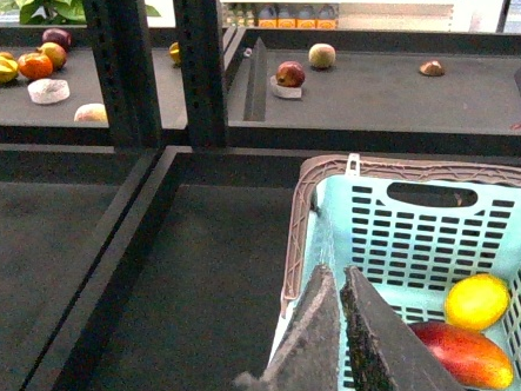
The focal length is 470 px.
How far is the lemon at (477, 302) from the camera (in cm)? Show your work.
Physical span ≈ 7.5 cm
Endpoints: (445, 302), (509, 302)
Span in pixels = 509 - 445 = 64 px
Depth = focal length × physical span / span in pixels = 470 × 7.5 / 64 = 55.1 cm
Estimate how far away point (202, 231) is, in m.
0.77
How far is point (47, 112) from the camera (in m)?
1.18
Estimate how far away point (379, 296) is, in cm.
9.0
